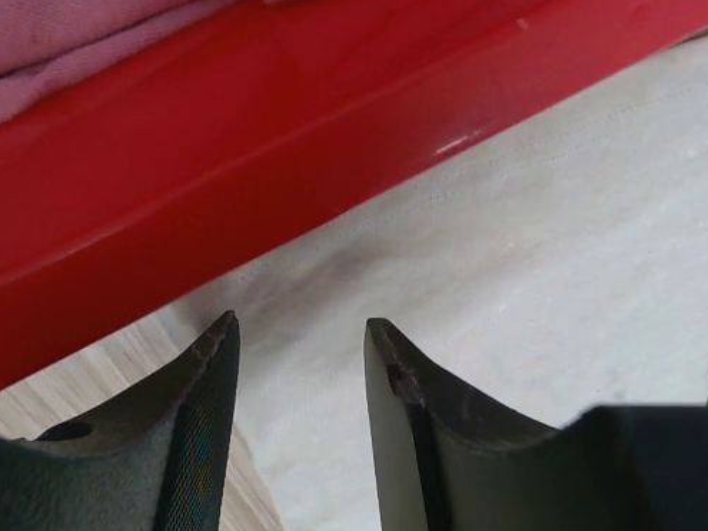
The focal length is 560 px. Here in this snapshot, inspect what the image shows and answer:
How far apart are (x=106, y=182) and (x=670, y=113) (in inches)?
7.31

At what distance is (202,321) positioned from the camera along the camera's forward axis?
158 mm

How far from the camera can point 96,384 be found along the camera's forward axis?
0.155 metres

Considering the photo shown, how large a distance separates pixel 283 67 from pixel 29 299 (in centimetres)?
4.6

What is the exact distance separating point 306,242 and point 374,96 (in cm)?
9.8

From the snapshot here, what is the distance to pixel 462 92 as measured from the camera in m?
0.067

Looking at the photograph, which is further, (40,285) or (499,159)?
(499,159)

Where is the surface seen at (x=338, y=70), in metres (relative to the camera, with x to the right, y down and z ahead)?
(-0.002, -0.025, 0.073)

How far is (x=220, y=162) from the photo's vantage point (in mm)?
62

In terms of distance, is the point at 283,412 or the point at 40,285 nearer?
the point at 40,285

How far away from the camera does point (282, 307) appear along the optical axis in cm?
16.7

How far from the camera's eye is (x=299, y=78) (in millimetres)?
75

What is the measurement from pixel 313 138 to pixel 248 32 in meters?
0.043

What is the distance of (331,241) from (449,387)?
73 millimetres

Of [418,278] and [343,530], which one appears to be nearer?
[418,278]

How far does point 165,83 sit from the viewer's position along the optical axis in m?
0.087

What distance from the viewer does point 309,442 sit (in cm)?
19.9

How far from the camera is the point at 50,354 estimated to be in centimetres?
6.2

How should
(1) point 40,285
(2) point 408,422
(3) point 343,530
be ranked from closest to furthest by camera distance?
1. (1) point 40,285
2. (2) point 408,422
3. (3) point 343,530

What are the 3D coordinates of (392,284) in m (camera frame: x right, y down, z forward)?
(0.012, 0.006, 0.179)

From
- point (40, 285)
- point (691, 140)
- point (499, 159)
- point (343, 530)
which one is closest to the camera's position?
point (40, 285)

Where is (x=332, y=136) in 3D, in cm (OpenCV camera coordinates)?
(-0.2, -1.5, 6.3)

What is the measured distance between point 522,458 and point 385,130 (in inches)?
1.51
